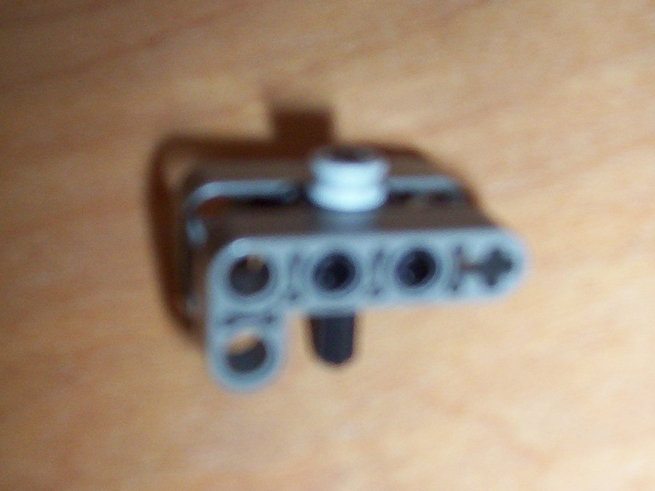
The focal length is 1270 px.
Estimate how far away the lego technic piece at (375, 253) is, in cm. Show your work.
Endpoints: (191, 319), (506, 229)
True size ≈ 3.4 cm
Size in pixels = √((506 - 191)² + (319 - 229)²) = 328 px
Depth = focal length × true size / size in pixels = 1270 × 3.4 / 328 = 13.2 cm
